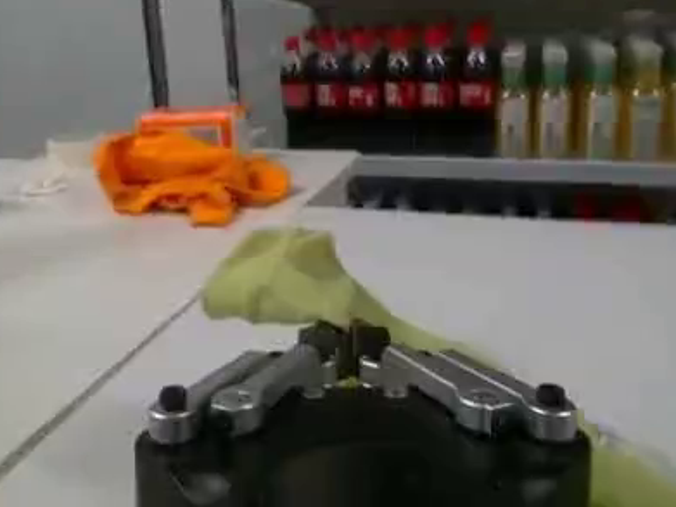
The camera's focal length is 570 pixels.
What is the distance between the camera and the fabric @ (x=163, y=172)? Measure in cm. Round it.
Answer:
71 centimeters
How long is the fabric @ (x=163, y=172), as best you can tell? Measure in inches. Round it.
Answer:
10 inches
